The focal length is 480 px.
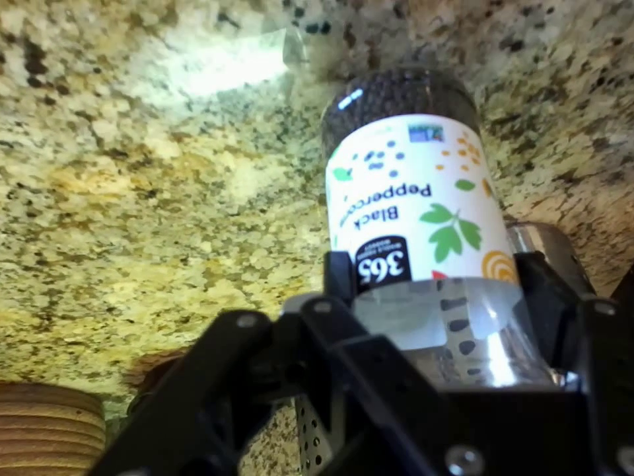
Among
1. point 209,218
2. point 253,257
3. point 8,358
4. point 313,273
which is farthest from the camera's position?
point 8,358

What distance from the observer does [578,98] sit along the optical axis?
0.243 m

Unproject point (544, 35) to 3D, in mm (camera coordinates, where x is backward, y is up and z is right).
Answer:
(-209, 90, 101)

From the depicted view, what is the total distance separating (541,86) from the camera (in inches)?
9.21

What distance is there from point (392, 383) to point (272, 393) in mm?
41

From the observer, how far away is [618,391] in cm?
8.3

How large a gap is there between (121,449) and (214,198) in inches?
8.07

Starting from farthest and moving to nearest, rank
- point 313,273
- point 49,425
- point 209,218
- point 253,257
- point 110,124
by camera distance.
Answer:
point 49,425 → point 313,273 → point 253,257 → point 209,218 → point 110,124

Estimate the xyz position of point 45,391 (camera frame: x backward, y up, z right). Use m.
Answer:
(-0.467, -0.143, -0.252)

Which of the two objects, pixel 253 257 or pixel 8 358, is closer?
pixel 253 257

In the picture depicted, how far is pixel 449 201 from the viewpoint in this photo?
14.7 cm

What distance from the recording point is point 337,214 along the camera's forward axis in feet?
0.552

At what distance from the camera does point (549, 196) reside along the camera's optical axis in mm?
314

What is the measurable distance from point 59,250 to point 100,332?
12.1cm

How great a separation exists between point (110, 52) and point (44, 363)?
34.0 centimetres

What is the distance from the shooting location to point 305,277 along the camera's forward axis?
366mm

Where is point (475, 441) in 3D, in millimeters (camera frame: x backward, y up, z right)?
(-71, -30, 24)

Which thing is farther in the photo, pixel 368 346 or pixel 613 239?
pixel 613 239

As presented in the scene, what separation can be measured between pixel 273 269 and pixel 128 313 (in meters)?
0.121

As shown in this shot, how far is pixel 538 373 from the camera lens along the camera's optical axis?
0.433ft

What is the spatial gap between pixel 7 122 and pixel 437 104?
183 mm

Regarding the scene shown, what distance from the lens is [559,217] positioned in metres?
0.338

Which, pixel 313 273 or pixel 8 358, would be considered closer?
pixel 313 273
